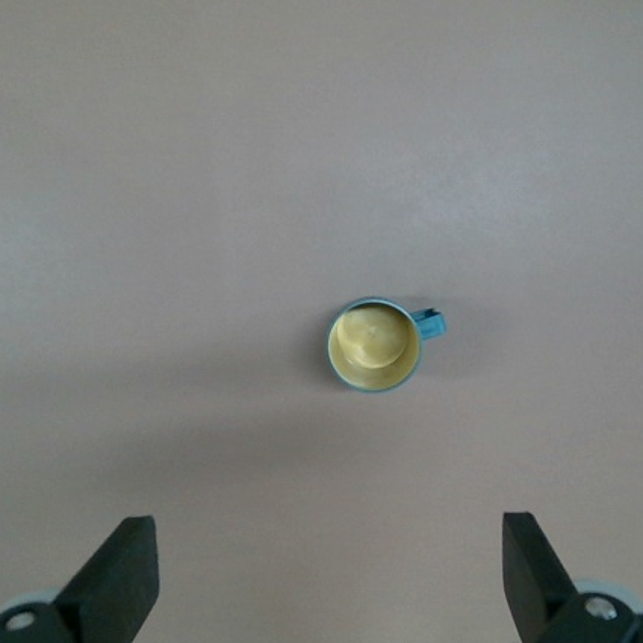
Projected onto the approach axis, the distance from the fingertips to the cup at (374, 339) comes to 42 centimeters.
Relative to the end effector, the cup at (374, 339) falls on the right.
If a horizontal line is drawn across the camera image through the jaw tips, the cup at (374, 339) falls above it.
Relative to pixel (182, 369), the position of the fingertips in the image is lower.
